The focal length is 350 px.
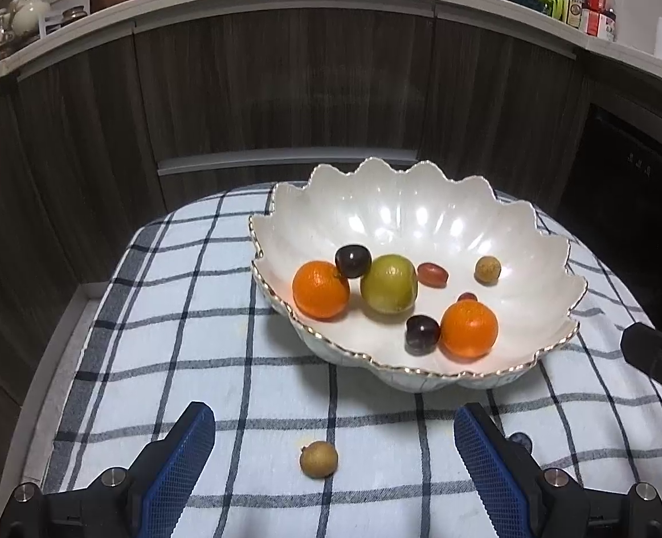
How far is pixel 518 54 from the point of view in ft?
1.873

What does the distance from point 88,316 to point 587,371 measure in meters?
1.189

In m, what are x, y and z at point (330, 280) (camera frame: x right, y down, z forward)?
(0.000, 0.009, 0.262)

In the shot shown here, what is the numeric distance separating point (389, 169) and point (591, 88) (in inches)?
25.67

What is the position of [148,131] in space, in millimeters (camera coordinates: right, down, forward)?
(-396, -313, 652)

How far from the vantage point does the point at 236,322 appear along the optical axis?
281 mm

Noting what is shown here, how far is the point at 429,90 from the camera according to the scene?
644 millimetres

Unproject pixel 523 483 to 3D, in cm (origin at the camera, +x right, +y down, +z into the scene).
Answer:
(4.6, 5.0, 6.2)

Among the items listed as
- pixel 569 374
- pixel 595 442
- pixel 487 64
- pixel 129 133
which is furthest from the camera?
pixel 129 133

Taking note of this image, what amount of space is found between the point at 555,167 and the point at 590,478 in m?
0.816

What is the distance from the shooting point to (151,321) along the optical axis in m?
0.276

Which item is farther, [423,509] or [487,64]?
[487,64]

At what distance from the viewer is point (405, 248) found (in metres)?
0.362

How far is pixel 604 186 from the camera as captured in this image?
0.592 metres

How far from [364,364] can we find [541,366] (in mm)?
169

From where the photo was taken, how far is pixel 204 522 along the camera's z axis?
0.511ft

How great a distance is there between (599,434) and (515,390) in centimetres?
8.6

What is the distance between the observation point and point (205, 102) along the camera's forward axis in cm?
63.2

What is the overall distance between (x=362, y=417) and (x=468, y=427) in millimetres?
136

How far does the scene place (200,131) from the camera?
0.674 m

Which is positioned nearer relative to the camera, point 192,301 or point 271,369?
point 271,369

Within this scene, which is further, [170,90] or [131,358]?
[170,90]

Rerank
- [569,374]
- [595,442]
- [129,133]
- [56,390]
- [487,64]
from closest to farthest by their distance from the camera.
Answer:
[595,442] < [569,374] < [487,64] < [129,133] < [56,390]
